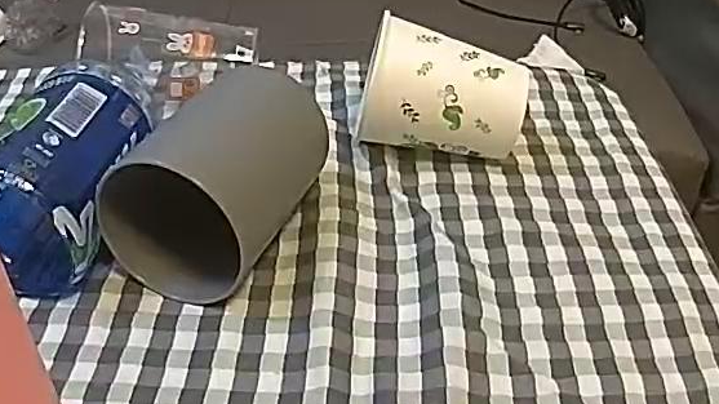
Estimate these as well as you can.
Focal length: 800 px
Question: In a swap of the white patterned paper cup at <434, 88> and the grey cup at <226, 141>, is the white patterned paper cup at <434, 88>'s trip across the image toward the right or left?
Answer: left

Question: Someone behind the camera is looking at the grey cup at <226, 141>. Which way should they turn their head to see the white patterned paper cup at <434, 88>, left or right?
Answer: right

